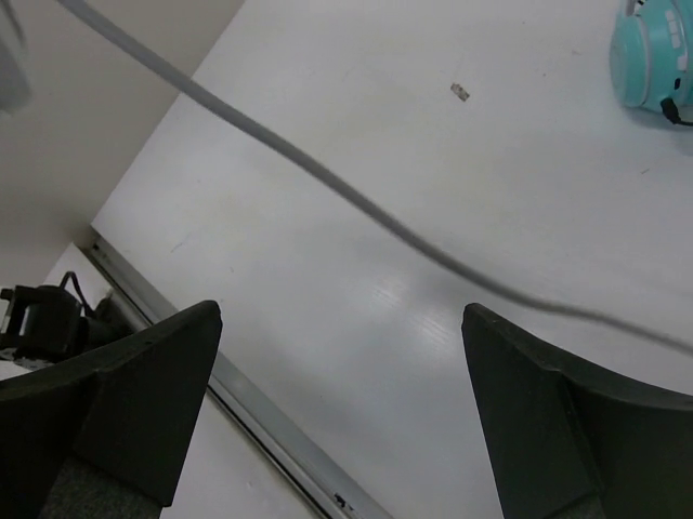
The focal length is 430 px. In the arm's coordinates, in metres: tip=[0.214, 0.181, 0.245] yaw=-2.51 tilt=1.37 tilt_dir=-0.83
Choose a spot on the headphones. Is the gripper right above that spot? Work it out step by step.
Headphones: pixel (648, 56)
Where the gripper would land: (492, 400)
Error right in the picture ≈ 0.161 m
Error up in the picture ≈ 0.220 m
Picture right, in the arm's axes = (cos(yaw), sin(yaw)) = (cos(-2.51), sin(-2.51)) = (-0.807, -0.590)
Picture up, in the arm's axes = (-sin(yaw), cos(yaw)) = (0.590, -0.807)
Move = error right * picture right + error up * picture up = 0.161 * (-0.807, -0.590) + 0.220 * (0.590, -0.807) = (0.000, -0.273) m
Goal = tip + move = (0.214, 0.181) + (0.000, -0.273) = (0.214, -0.092) m
Length of the move = sqrt(0.000^2 + (-0.273)^2) = 0.273 m
Lined up (within 0.02 m)? 0.273 >= 0.02, so no
